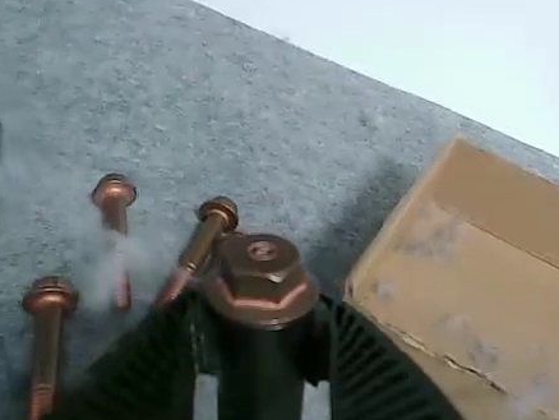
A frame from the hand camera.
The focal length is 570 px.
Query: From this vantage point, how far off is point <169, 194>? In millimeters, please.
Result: ~310 millimeters
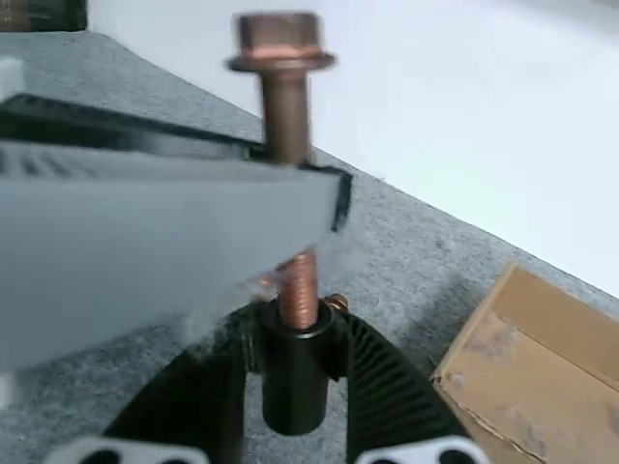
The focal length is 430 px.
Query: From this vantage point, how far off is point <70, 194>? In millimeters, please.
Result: ~41 millimeters
